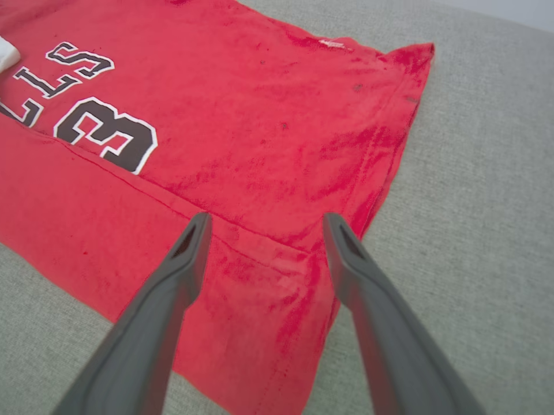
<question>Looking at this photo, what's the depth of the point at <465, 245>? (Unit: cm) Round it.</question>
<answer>17 cm.</answer>
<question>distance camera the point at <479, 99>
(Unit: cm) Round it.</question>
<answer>21 cm.</answer>
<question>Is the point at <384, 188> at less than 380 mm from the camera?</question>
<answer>Yes.</answer>
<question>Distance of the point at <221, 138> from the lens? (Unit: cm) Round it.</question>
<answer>19 cm.</answer>
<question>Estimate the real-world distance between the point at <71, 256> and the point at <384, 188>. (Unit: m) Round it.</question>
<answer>0.19 m.</answer>
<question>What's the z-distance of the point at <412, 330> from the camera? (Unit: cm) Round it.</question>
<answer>7 cm.</answer>
